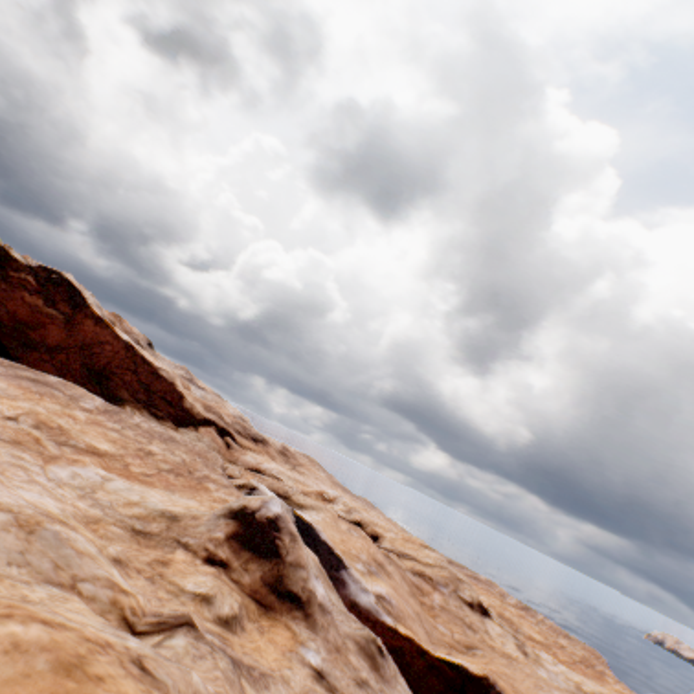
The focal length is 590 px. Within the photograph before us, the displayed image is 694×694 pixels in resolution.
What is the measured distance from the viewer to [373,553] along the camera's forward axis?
32.6 metres

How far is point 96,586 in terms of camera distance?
12.5 m

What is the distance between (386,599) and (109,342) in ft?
97.7

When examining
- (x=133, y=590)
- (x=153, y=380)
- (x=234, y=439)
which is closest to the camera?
(x=133, y=590)

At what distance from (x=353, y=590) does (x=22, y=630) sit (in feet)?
71.0

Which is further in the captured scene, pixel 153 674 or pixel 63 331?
pixel 63 331

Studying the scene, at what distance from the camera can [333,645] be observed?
18.7 meters

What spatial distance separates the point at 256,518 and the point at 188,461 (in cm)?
963

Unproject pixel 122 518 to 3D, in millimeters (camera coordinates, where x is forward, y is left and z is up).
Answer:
(19789, 7993, -6119)

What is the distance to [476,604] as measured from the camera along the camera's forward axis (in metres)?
39.3

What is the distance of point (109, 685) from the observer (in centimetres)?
744

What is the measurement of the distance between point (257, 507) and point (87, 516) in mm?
6041

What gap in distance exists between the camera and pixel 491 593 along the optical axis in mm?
60527

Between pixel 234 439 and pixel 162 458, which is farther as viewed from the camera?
pixel 234 439

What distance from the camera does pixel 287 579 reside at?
19.7 m

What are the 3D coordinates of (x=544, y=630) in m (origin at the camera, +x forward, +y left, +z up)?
(58.07, -18.77, -27.69)

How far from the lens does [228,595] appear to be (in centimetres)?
1714

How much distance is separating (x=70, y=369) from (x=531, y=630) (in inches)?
1872

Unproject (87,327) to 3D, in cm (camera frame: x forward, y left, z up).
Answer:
(4489, 2079, 140)

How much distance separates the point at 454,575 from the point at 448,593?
301cm

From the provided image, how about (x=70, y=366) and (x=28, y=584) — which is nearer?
(x=28, y=584)

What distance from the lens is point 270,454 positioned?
5677 centimetres

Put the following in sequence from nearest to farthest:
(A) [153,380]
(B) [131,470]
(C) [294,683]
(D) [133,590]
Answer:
(D) [133,590], (C) [294,683], (B) [131,470], (A) [153,380]
